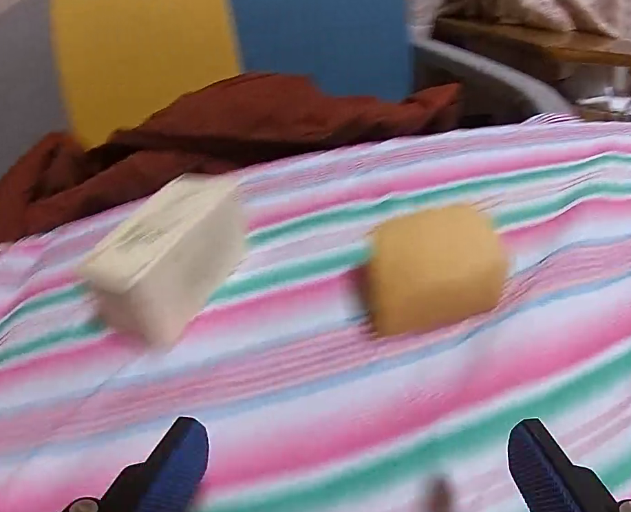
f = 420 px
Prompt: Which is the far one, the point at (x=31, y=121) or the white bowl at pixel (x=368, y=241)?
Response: I'd need a view that shows the white bowl, and this one doesn't.

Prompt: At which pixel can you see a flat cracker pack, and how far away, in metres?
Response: I don't see a flat cracker pack.

Prompt: Give a pixel on a striped tablecloth, and its distance along the optical axis in metres.
Response: (x=599, y=304), 0.19 metres

